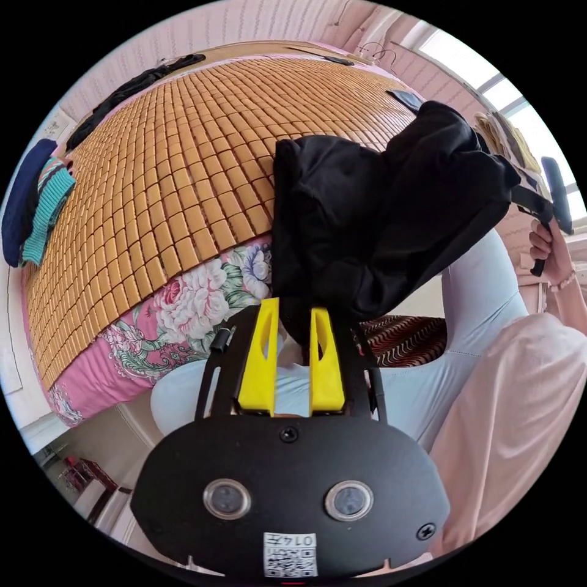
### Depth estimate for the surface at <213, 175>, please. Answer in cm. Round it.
21

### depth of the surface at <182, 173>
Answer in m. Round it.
0.19

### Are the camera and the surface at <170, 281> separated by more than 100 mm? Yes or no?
Yes.

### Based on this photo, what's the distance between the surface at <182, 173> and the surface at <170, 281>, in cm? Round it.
18

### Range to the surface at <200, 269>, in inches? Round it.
8

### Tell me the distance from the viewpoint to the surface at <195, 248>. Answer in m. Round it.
0.20

